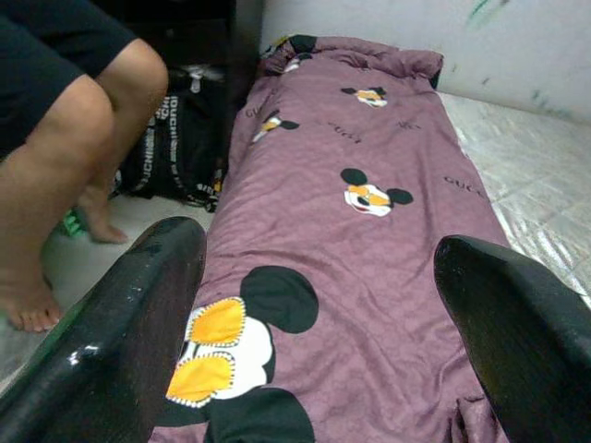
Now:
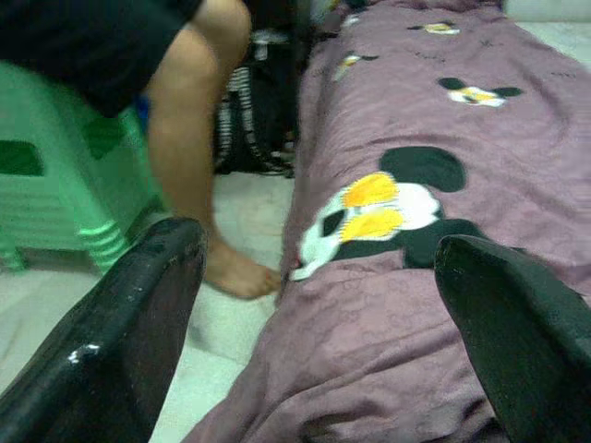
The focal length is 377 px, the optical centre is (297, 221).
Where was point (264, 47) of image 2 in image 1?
[197, 81]
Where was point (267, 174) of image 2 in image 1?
[190, 204]
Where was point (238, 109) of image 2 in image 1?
[165, 137]
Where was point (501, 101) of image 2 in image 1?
[388, 211]
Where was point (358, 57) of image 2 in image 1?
[280, 122]
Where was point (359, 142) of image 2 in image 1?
[235, 248]
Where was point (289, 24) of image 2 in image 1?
[223, 65]
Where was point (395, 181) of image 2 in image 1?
[245, 314]
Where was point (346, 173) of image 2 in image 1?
[211, 286]
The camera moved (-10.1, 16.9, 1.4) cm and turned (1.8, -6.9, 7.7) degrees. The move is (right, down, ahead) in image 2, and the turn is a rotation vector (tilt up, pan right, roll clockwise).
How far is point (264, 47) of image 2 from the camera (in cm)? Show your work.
Match in image 1: (197, 81)
Lens distortion: small
With the camera's turn undone = (197, 81) rotated by (-1.8, 6.9, -7.7) degrees = (229, 109)
Parallax in y = 109 − 47 = 62 px
Pixels from centre = 109 − 221 = -112 px
Depth = (focal length × move down − pixels from centre × move ahead) ÷ parallax = (377 × 16.9 − (-112) × 1.4) ÷ 62 = (6371.3 − (-156.8)) ÷ 62 = 6528.1 ÷ 62 = 105.3 cm
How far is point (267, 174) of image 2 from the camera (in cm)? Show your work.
Match in image 1: (190, 204)
Lens distortion: small
With the camera's turn undone = (190, 204) rotated by (-1.8, 6.9, -7.7) degrees = (237, 227)
Parallax in y = 227 − 174 = 53 px
Pixels from centre = 227 − 221 = 6 px
Depth = (focal length × move down − pixels from centre × move ahead) ÷ parallax = (377 × 16.9 − 6 × 1.4) ÷ 53 = (6371.3 − 8.4) ÷ 53 = 6362.9 ÷ 53 = 120.1 cm
